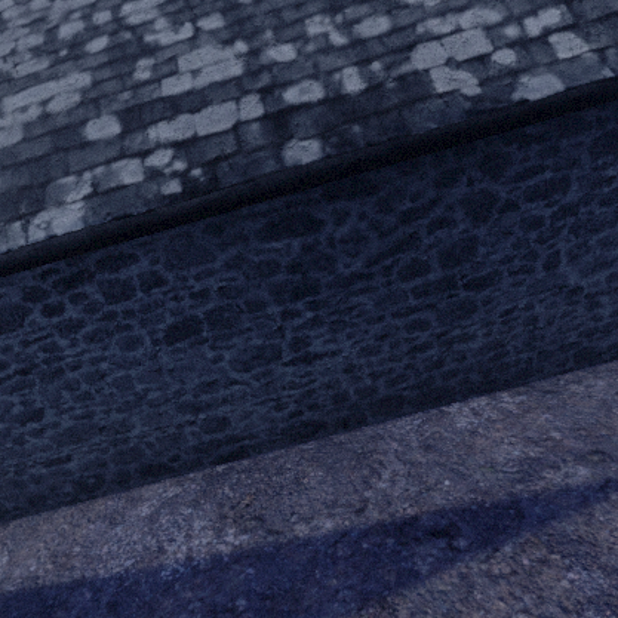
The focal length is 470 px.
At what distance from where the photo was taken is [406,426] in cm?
522

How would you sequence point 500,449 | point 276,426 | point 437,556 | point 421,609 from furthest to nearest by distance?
1. point 276,426
2. point 500,449
3. point 437,556
4. point 421,609

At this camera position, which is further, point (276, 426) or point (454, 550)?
point (276, 426)

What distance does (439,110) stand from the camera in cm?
427

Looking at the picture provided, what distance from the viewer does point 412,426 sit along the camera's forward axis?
204 inches

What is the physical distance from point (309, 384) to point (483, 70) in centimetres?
332

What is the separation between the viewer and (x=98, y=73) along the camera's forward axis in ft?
16.4

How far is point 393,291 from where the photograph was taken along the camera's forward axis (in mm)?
4847

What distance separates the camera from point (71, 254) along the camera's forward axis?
426cm

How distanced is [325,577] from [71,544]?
290 centimetres

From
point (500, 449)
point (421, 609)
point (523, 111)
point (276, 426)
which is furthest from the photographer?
point (276, 426)

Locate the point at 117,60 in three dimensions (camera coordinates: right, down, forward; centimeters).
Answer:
(-189, -241, 505)

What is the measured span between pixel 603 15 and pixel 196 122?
369 cm

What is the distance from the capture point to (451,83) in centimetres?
439

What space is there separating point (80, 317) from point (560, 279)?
484 centimetres

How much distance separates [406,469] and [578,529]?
1.56 meters

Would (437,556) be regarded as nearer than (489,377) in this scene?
Yes

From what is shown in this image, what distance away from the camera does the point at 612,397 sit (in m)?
4.82

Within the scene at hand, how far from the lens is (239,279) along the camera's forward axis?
466 centimetres

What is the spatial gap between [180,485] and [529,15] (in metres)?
5.79

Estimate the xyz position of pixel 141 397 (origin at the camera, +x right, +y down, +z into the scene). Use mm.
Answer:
(-1798, 979, 5000)

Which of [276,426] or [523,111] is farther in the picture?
[276,426]

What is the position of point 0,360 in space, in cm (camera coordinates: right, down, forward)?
(-309, 55, 471)
